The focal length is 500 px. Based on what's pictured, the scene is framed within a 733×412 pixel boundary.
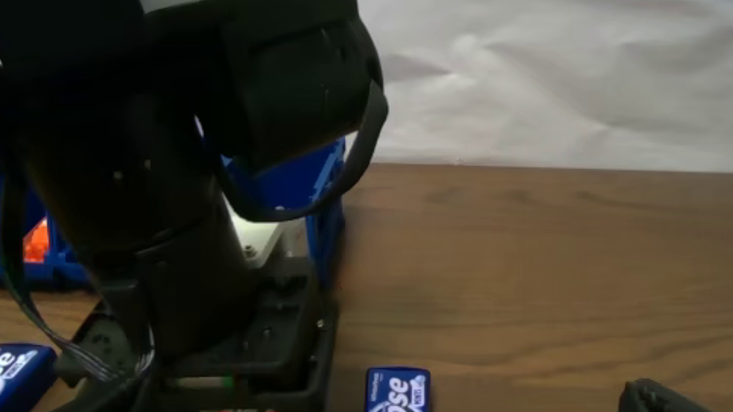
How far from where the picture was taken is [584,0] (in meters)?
0.517

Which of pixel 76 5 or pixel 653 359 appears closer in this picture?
pixel 76 5

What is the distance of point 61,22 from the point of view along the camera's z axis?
13.6 centimetres

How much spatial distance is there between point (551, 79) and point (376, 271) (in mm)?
312

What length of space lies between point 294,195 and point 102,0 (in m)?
0.373

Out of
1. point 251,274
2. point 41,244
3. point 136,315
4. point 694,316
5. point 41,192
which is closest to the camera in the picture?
point 41,192

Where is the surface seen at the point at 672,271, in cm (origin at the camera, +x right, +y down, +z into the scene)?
(26.3, 5.6, 41.0)

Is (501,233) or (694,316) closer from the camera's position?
(694,316)

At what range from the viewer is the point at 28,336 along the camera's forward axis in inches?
14.45

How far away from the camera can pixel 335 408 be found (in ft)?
0.982

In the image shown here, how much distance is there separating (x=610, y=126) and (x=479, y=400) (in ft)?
1.352

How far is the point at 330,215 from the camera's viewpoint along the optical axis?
418mm

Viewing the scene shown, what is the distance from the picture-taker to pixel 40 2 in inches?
5.22

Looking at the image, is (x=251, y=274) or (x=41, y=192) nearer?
(x=41, y=192)

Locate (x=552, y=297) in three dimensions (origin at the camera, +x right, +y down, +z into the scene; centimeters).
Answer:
(14.8, 7.2, 38.5)

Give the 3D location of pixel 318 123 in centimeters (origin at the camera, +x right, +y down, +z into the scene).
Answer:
(-1.7, -3.0, 18.6)

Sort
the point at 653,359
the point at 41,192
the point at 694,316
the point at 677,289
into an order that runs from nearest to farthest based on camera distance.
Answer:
the point at 41,192, the point at 653,359, the point at 694,316, the point at 677,289

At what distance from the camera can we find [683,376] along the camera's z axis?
1.011 ft

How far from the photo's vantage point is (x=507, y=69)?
55.8cm

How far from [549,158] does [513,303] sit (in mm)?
283

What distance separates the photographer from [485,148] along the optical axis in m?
0.607

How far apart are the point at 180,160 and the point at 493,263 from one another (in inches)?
12.47

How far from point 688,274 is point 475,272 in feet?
0.592
